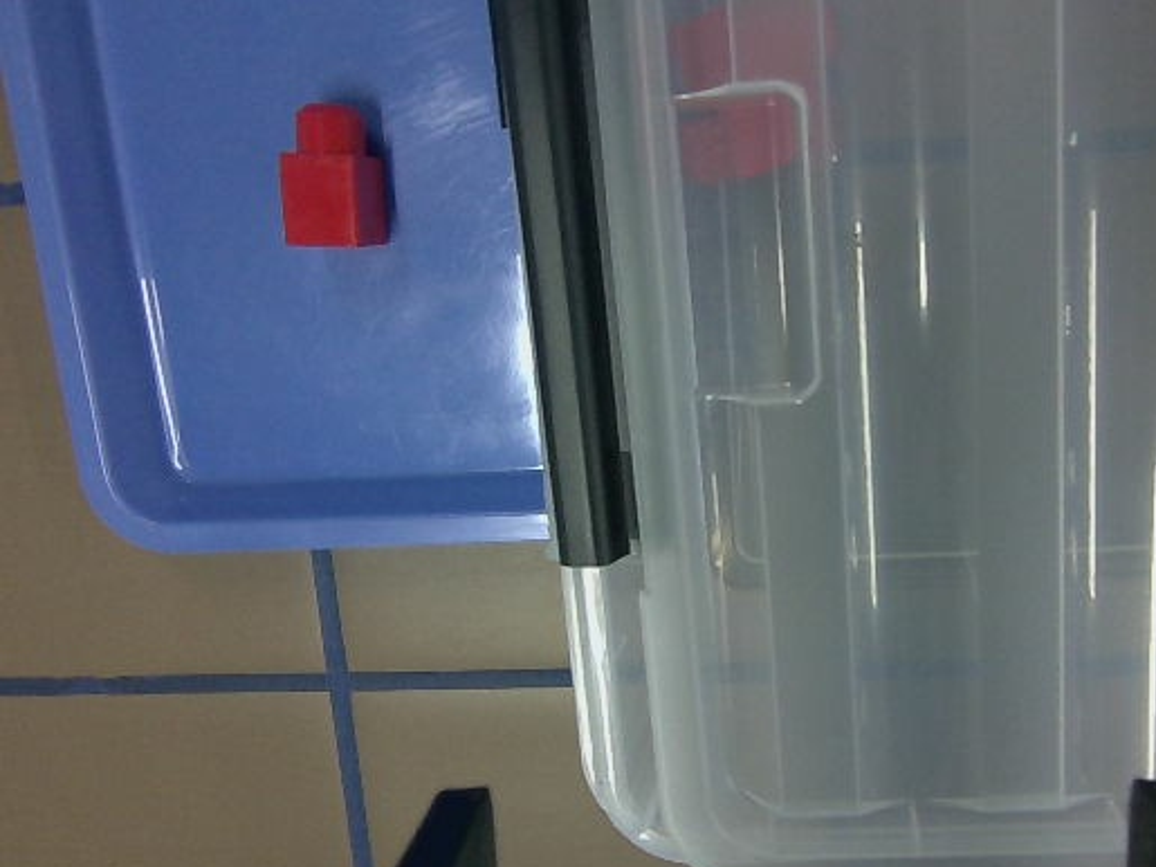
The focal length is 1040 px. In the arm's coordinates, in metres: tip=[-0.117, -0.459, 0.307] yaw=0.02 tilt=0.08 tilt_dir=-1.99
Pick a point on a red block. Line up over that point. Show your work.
Red block: at (331, 183)
Spot straight below the gripper: (780, 429)
Error right in the picture ≈ -0.182 m
Error up in the picture ≈ 0.112 m
Picture right, in the arm's axes = (cos(yaw), sin(yaw)) = (cos(0.02), sin(0.02)) = (1.000, 0.020)
Picture up, in the arm's axes = (-sin(yaw), cos(yaw)) = (-0.020, 1.000)
Move = error right · picture right + error up · picture up = -0.182 · (1.000, 0.020) + 0.112 · (-0.020, 1.000) = (-0.184, 0.108) m
New position = tip + move = (-0.117, -0.459) + (-0.184, 0.108) = (-0.301, -0.351) m
Distance to move = √((-0.184)² + 0.108²) = 0.213 m
Lined up already (within 0.02 m)? 0.213 ≥ 0.02, so no
